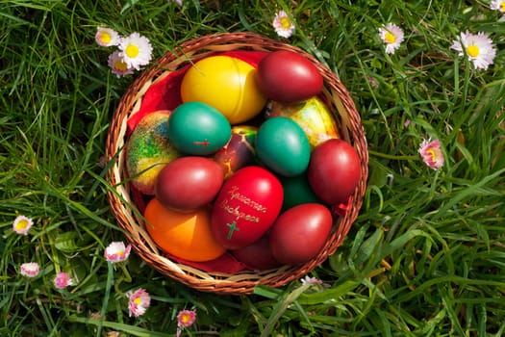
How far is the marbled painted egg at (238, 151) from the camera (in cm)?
77.5
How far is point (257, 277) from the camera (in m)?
0.777
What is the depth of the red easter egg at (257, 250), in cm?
76.9
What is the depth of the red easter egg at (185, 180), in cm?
73.5
